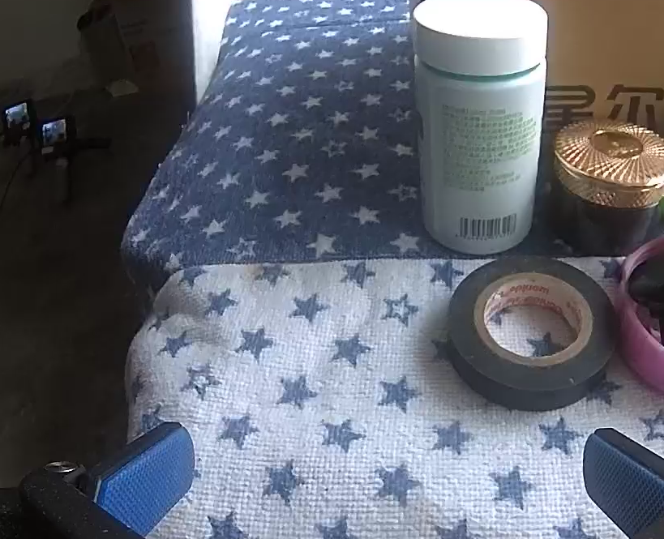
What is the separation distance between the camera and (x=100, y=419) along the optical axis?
2.713 feet

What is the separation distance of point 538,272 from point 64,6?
174.2 centimetres

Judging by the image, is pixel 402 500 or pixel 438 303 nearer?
pixel 402 500

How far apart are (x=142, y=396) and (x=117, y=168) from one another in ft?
3.815

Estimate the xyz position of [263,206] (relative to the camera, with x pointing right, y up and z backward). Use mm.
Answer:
(-34, 31, -300)

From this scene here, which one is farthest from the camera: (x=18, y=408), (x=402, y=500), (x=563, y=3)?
(x=18, y=408)

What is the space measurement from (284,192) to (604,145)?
154 millimetres

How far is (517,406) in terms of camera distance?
0.197 metres

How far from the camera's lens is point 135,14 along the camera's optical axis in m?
1.279

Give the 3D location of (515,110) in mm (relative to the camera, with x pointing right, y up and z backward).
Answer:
(64, 57, -206)

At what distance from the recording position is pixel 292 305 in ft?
0.819

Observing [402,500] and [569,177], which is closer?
[402,500]

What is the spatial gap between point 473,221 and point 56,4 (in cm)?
172.0

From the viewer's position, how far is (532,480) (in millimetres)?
179

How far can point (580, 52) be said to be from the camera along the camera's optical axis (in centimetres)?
23.0

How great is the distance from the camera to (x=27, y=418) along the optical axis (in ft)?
2.756

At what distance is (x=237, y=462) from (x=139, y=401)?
5.3 centimetres

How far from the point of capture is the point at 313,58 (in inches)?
16.42

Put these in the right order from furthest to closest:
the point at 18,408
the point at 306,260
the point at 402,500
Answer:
the point at 18,408 > the point at 306,260 > the point at 402,500

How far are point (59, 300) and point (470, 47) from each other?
99.2cm

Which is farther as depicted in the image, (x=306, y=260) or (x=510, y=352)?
(x=306, y=260)

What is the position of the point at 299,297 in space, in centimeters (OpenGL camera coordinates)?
(-1.3, -1.1, -25.2)

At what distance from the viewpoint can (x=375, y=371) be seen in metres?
0.221
